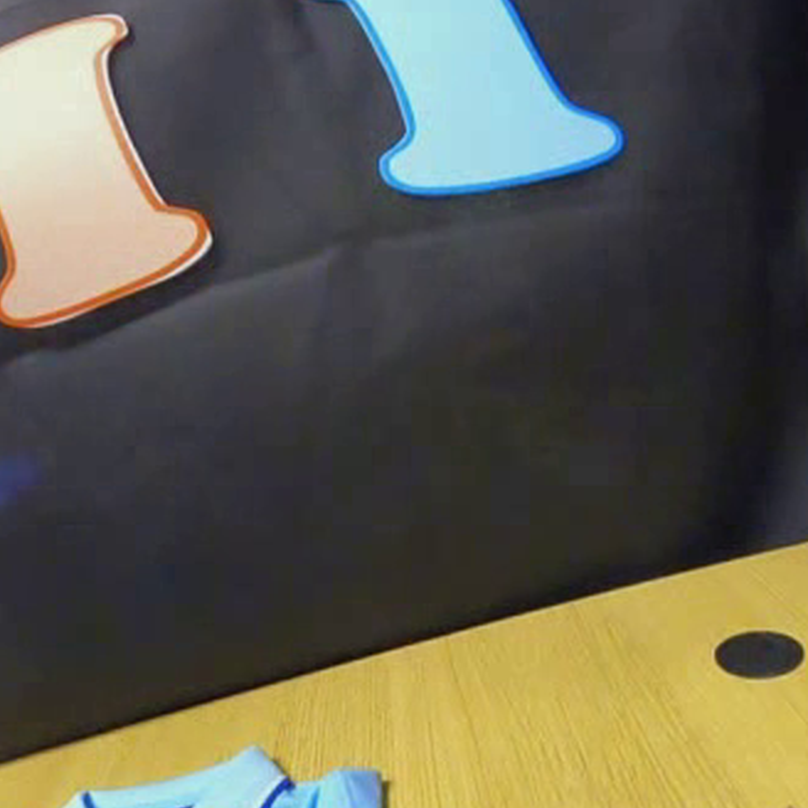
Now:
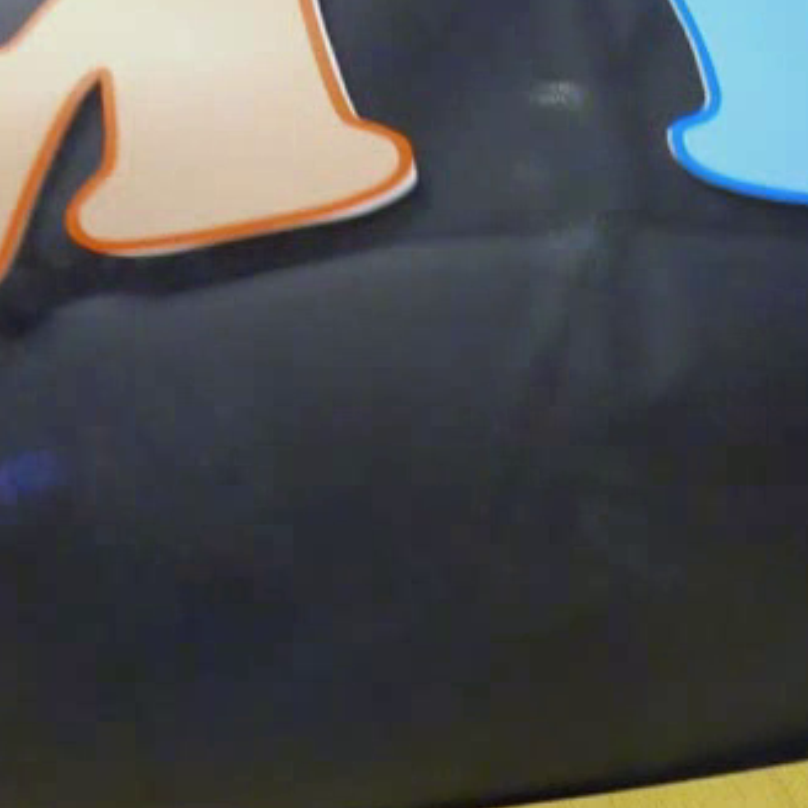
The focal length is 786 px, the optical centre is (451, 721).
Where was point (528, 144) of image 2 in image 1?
[284, 193]
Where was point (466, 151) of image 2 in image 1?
[243, 208]
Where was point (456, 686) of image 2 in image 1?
[310, 572]
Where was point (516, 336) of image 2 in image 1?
[295, 334]
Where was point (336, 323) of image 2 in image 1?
[178, 349]
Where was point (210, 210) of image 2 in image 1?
[84, 287]
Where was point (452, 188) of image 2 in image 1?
[237, 239]
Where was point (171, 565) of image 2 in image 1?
[106, 520]
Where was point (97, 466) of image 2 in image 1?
[47, 465]
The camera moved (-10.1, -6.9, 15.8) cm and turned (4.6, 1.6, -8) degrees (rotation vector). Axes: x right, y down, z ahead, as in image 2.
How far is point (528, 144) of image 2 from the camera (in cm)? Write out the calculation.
In image 1: (284, 193)
Lens distortion: too large to triangulate
Depth by eye ≈ 25.2 cm
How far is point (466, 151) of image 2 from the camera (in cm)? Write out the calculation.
In image 1: (243, 208)
Lens distortion: too large to triangulate
Depth by eye ≈ 25.2 cm
